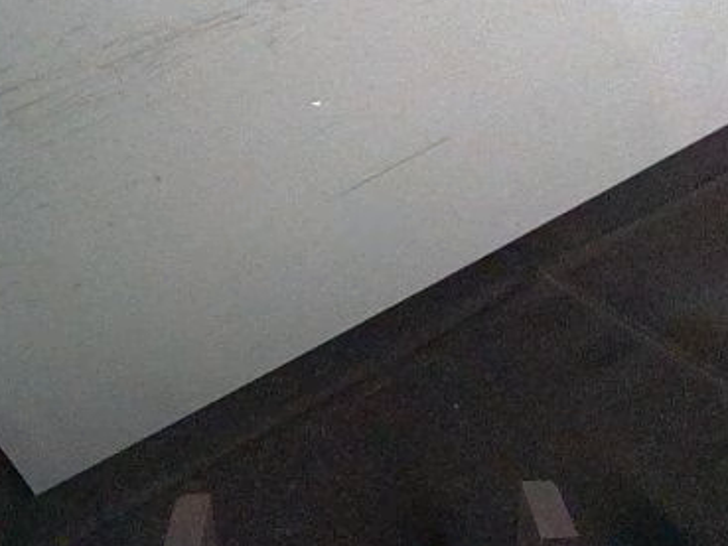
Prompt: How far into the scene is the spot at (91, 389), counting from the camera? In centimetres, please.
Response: 72.4 centimetres.

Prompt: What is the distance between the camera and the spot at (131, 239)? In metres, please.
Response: 0.679 metres.

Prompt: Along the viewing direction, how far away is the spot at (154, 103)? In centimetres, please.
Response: 63.8 centimetres.

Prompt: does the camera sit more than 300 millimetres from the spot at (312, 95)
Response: Yes.

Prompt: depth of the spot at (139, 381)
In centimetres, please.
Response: 73.8 centimetres.

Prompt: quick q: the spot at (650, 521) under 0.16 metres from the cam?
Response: No.

